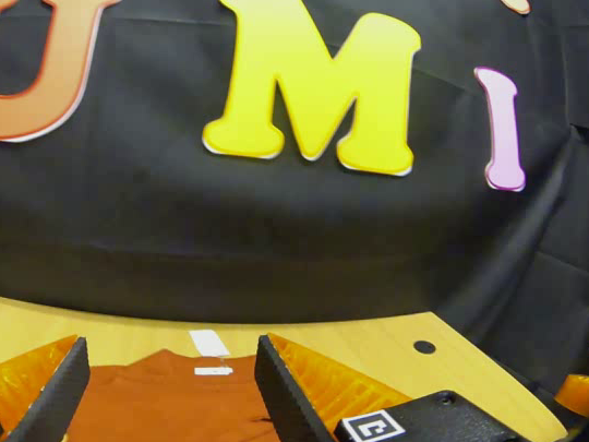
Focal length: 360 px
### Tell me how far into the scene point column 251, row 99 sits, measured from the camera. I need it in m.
around 0.448 metres

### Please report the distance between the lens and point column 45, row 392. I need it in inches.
around 3.0 inches

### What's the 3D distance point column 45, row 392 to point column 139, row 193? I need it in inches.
around 15.5 inches

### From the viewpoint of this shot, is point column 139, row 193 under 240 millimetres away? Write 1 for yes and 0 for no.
0

